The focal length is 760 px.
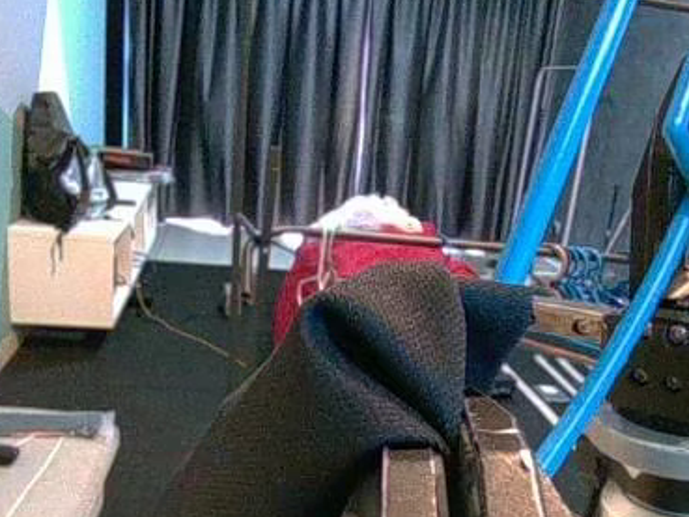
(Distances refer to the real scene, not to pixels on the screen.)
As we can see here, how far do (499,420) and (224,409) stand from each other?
0.040 meters

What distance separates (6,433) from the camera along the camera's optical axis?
4.218 feet

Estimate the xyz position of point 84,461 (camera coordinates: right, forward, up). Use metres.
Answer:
(-0.429, 1.253, -0.338)

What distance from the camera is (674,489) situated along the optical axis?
0.241 meters

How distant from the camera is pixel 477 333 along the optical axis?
106 mm

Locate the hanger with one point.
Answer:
(583,271)

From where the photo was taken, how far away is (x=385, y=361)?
0.090m

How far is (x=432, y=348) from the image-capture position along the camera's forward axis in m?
0.092

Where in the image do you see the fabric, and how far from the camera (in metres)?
(337, 447), 0.085 metres

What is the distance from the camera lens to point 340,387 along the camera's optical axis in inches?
3.44

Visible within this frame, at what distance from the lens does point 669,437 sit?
23.8 centimetres

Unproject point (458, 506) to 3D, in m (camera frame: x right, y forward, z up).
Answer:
(0.012, 0.078, -0.026)

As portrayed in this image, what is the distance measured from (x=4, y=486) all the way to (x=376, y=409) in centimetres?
121.4

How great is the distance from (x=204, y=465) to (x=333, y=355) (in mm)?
27

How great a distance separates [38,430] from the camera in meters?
1.317
